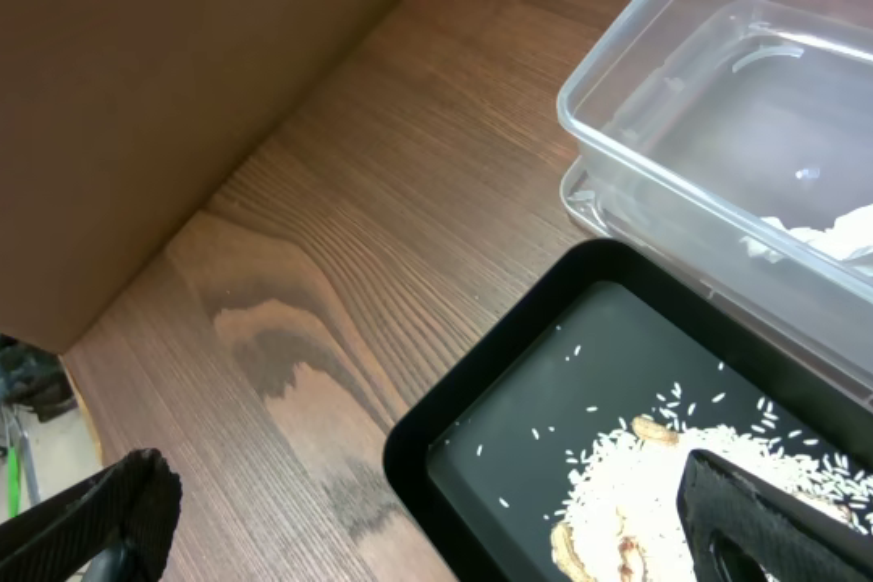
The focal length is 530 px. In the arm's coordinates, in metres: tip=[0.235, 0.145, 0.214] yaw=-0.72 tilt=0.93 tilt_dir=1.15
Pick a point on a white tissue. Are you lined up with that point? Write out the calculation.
White tissue: at (865, 227)
Spot straight below the gripper: (577, 510)
Error right in the image ≈ 0.154 m
Error up in the image ≈ 0.125 m
Image right, in the arm's axes = (cos(yaw), sin(yaw)) = (cos(-0.72), sin(-0.72)) = (0.752, -0.659)
Image up, in the arm's axes = (-sin(yaw), cos(yaw)) = (0.659, 0.752)
Move = error right × image right + error up × image up = 0.154 × (0.752, -0.659) + 0.125 × (0.659, 0.752) = (0.198, -0.007) m
New position = tip + move = (0.235, 0.145) + (0.198, -0.007) = (0.433, 0.138) m
Distance to move = √(0.198² + (-0.007)²) = 0.198 m
Lined up (within 0.02 m)? 0.198 ≥ 0.02, so no
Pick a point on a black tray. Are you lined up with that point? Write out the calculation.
Black tray: at (476, 437)
Spot straight below the gripper: (577, 510)
Error right in the image ≈ -0.056 m
Error up in the image ≈ 0.041 m
Image right, in the arm's axes = (cos(yaw), sin(yaw)) = (cos(-0.72), sin(-0.72)) = (0.752, -0.659)
Image up, in the arm's axes = (-sin(yaw), cos(yaw)) = (0.659, 0.752)
Move = error right × image right + error up × image up = -0.056 × (0.752, -0.659) + 0.041 × (0.659, 0.752) = (-0.015, 0.068) m
New position = tip + move = (0.235, 0.145) + (-0.015, 0.068) = (0.220, 0.213) m
Distance to move = √((-0.015)² + 0.068²) = 0.070 m
Lined up (within 0.02 m)? 0.070 ≥ 0.02, so no
